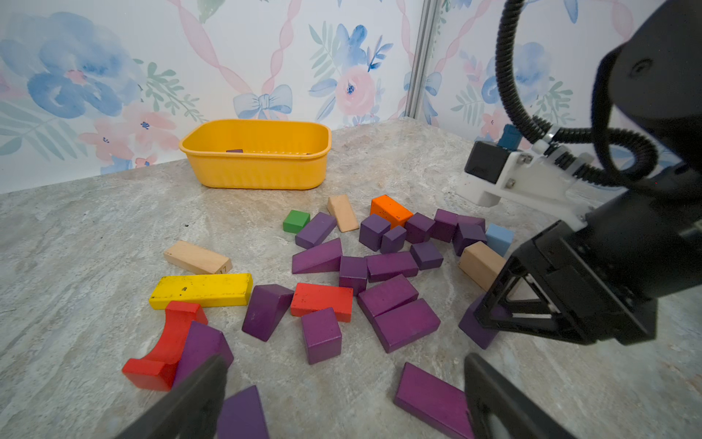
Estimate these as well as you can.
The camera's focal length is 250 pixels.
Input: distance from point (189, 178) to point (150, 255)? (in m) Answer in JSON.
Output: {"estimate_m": 0.183}
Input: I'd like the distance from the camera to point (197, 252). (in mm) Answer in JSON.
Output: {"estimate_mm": 285}
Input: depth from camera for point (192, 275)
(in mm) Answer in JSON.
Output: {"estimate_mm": 259}
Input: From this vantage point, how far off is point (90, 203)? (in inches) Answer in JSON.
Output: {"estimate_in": 14.5}
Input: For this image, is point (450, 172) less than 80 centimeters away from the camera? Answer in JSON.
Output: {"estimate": true}
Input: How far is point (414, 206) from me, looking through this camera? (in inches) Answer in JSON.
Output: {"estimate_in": 16.1}
